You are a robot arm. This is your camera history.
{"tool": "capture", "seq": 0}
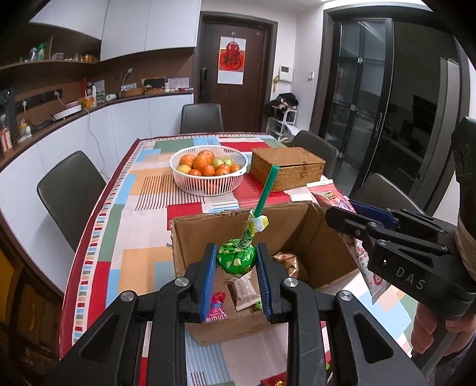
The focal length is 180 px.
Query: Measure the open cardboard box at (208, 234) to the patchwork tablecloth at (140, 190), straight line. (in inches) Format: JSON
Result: {"estimate_in": 15.7}
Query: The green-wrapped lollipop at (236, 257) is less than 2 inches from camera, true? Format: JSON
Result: {"estimate": false}
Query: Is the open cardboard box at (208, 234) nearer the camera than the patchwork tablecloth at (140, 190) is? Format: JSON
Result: {"estimate": true}
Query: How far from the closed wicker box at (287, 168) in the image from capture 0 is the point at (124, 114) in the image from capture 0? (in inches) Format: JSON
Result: {"estimate_in": 70.2}
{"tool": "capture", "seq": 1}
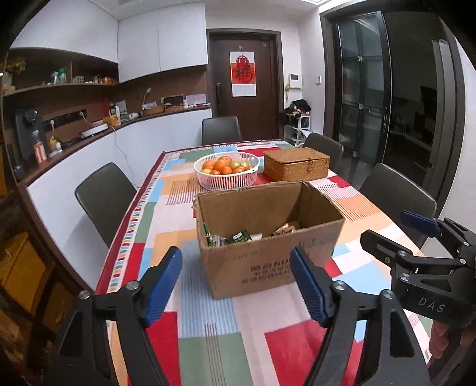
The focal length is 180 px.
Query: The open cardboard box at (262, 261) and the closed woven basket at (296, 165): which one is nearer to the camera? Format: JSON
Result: {"estimate": "open cardboard box"}
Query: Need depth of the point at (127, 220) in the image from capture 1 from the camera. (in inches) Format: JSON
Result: {"estimate_in": 20.8}
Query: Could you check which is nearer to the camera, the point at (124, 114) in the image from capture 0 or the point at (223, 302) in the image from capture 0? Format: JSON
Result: {"estimate": "point at (223, 302) in the image from capture 0"}
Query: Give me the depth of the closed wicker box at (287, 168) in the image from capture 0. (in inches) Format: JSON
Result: {"estimate_in": 21.7}
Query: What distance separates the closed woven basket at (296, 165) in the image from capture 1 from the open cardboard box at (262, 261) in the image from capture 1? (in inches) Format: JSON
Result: {"estimate_in": 18.7}
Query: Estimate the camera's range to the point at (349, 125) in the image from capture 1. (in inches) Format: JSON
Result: {"estimate_in": 60.7}
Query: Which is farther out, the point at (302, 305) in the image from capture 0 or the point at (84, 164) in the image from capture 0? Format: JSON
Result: {"estimate": "point at (84, 164) in the image from capture 0"}
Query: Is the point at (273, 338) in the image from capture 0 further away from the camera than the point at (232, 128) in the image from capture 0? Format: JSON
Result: {"estimate": false}
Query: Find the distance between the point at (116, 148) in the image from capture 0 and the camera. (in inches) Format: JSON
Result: {"estimate_in": 64.1}
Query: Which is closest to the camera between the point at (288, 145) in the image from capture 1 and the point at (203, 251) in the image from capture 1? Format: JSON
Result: {"estimate": "point at (203, 251) in the image from capture 1"}
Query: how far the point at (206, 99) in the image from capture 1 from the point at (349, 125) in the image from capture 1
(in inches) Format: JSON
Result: {"estimate_in": 65.5}
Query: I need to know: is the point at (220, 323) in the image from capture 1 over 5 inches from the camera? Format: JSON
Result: {"estimate": true}
